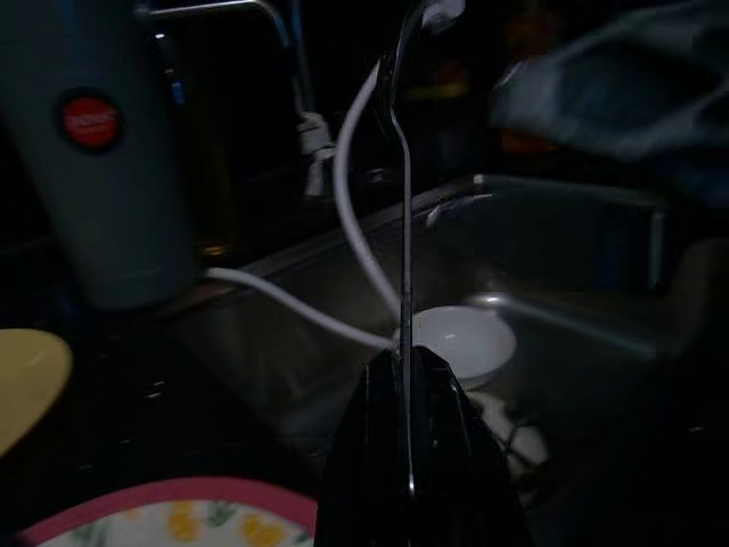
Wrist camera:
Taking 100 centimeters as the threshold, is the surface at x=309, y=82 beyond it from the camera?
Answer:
no
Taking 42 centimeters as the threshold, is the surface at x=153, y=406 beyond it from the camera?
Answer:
no
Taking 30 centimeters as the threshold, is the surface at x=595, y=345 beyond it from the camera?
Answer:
yes
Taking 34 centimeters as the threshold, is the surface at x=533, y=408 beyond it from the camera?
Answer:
yes
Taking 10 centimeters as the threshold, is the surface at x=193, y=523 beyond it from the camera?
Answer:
yes
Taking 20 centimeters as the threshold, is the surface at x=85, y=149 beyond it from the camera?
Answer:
yes
